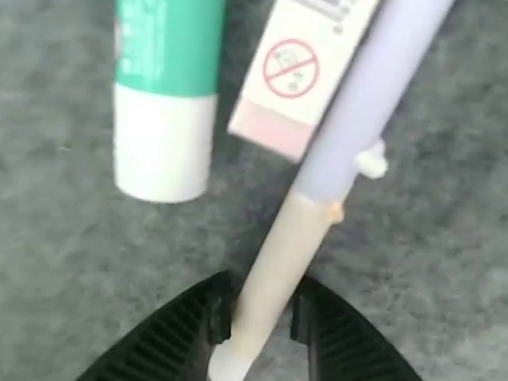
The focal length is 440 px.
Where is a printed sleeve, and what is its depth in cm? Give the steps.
Location: (308, 62)
Opposite edges: (262, 35), (342, 75)
Apparent span = √((342 - 262)² + (75 - 35)²) = 89 px
Actual span ≈ 1.6 cm
Distance from the camera = focal length × actual span / apparent span = 440 × 1.6 / 89 = 7.9 cm
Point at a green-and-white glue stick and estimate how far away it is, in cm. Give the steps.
Location: (164, 81)
Opposite edges: (113, 91), (216, 93)
Apparent span = √((216 - 113)² + (93 - 91)²) = 103 px
Actual span ≈ 2.0 cm
Distance from the camera = focal length × actual span / apparent span = 440 × 2.0 / 103 = 8.5 cm
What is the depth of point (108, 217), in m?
0.11
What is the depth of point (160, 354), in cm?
9.5
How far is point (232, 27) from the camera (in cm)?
9.4
